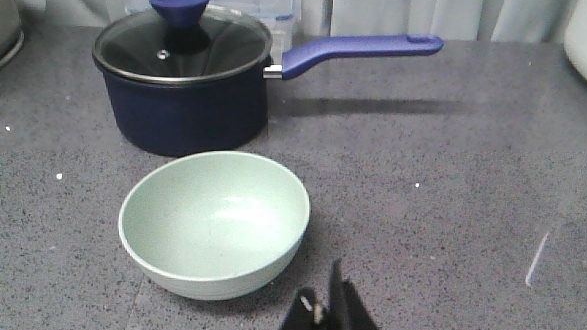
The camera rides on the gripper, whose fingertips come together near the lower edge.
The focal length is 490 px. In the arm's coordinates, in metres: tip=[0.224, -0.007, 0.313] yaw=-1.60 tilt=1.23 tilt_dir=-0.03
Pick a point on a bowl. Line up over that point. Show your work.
Bowl: pixel (212, 225)
Spot straight below the gripper: below the image
Offset right in the image ≈ -0.094 m
Offset up in the image ≈ 0.228 m
Image right, in the arm's axes = (cos(yaw), sin(yaw)) = (cos(-1.60), sin(-1.60)) = (-0.029, -1.000)
Image up, in the arm's axes = (-sin(yaw), cos(yaw)) = (1.000, -0.029)
Move = offset right × image right + offset up × image up = -0.094 × (-0.029, -1.000) + 0.228 × (1.000, -0.029) = (0.231, 0.087) m
New position = tip + move = (0.224, -0.007) + (0.231, 0.087) = (0.455, 0.080) m
Length of the move = √(0.231² + 0.087²) = 0.247 m
Lined up already (within 0.02 m)? 0.247 ≥ 0.02, so no
